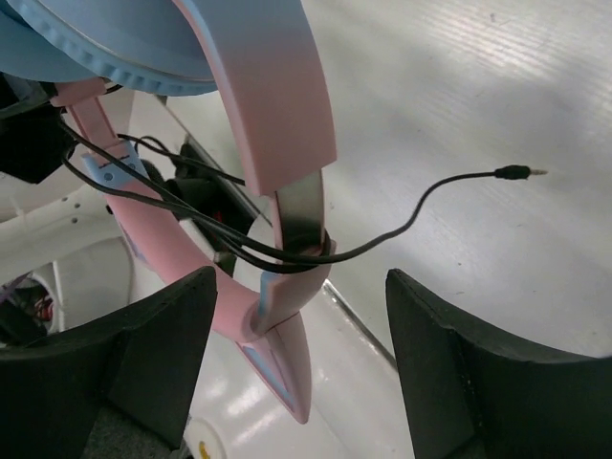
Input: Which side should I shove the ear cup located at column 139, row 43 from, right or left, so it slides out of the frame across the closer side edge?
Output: Right
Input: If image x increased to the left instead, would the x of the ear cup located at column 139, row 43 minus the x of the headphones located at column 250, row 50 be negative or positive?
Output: Positive
